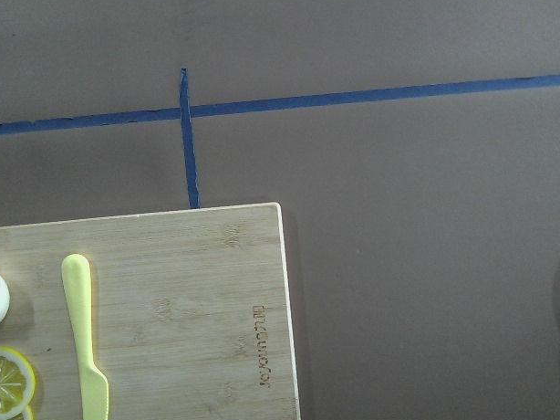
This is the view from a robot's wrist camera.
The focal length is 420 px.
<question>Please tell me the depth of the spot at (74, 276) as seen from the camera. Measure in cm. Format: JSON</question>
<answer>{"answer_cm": 35.5}</answer>
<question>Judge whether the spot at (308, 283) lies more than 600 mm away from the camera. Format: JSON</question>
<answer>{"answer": false}</answer>
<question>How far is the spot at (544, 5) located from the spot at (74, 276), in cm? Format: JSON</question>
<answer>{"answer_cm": 47.4}</answer>
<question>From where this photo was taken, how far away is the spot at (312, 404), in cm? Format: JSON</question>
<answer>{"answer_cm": 37.5}</answer>
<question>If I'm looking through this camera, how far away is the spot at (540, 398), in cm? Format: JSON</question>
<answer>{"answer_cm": 37.5}</answer>
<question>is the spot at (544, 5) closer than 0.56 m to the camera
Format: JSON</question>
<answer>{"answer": true}</answer>
